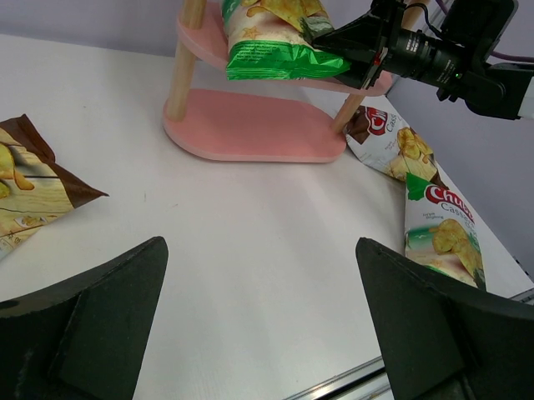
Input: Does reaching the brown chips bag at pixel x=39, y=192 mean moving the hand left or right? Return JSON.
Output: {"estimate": "left"}
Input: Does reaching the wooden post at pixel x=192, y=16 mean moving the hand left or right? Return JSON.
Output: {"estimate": "left"}
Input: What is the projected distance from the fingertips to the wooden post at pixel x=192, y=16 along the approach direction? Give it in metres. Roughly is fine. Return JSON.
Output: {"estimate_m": 0.39}
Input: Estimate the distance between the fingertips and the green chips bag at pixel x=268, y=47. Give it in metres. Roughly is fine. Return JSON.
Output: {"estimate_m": 0.31}
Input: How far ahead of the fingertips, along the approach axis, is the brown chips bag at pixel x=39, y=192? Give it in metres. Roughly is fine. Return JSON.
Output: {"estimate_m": 0.15}
